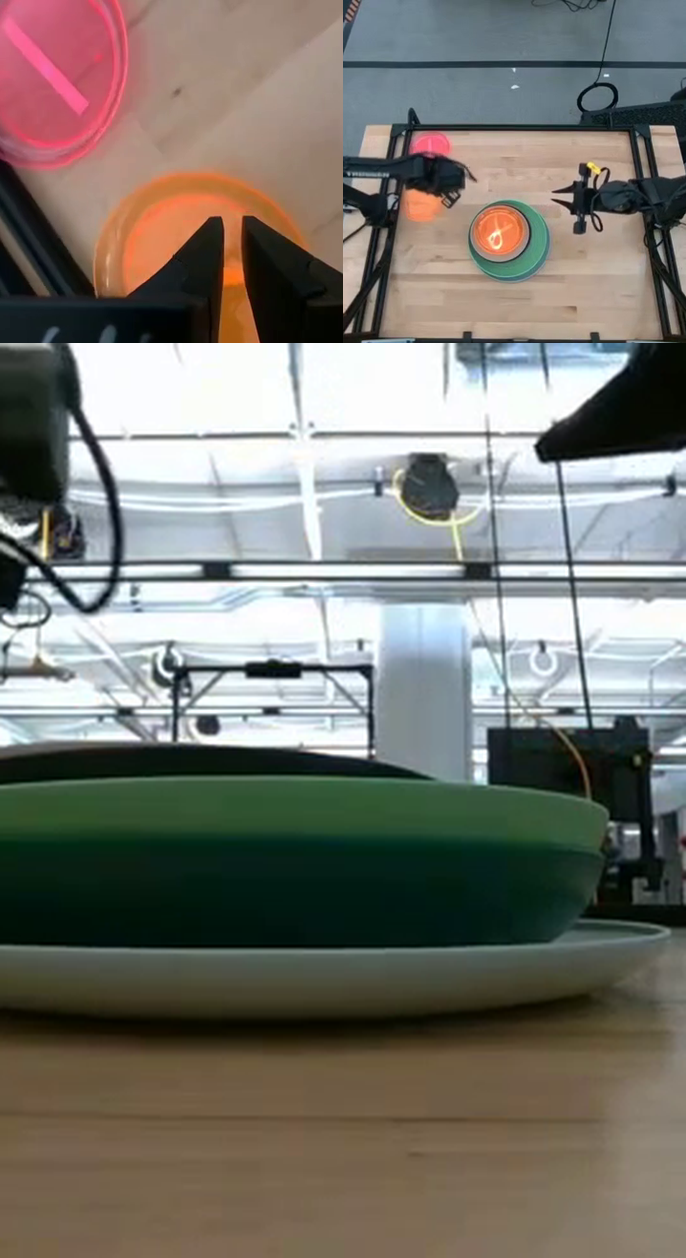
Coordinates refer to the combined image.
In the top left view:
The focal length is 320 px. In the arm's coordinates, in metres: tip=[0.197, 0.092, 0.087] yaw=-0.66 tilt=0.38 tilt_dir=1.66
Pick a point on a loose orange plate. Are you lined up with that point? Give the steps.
Loose orange plate: pixel (180, 226)
Where the gripper would land: (258, 198)
Gap right in the picture ≈ -0.054 m
Gap up in the picture ≈ -0.022 m
Picture right, in the arm's axes = (cos(yaw), sin(yaw)) = (cos(-0.66), sin(-0.66)) = (0.790, -0.613)
Picture up, in the arm's axes = (-sin(yaw), cos(yaw)) = (0.613, 0.790)
Move = gap right · picture right + gap up · picture up = -0.054 · (0.790, -0.613) + (-0.022) · (0.613, 0.790) = (-0.056, 0.016) m
Target = tip + move = (0.197, 0.092) + (-0.056, 0.016) = (0.141, 0.108) m
Distance to move = √((-0.056)² + 0.016²) = 0.058 m
Lined up (within 0.02 m)? 0.058 ≥ 0.02, so no
